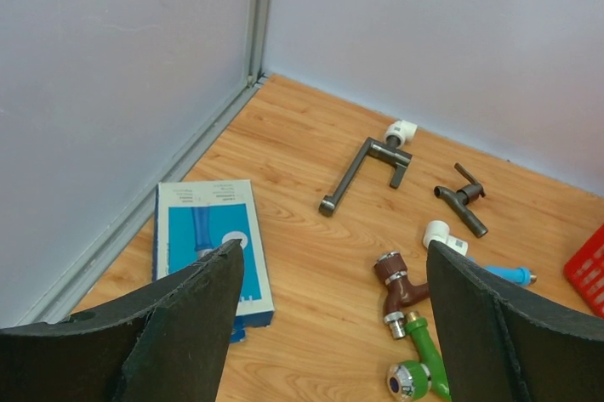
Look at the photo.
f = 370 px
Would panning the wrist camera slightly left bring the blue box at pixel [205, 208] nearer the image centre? yes
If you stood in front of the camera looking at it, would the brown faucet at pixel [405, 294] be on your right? no
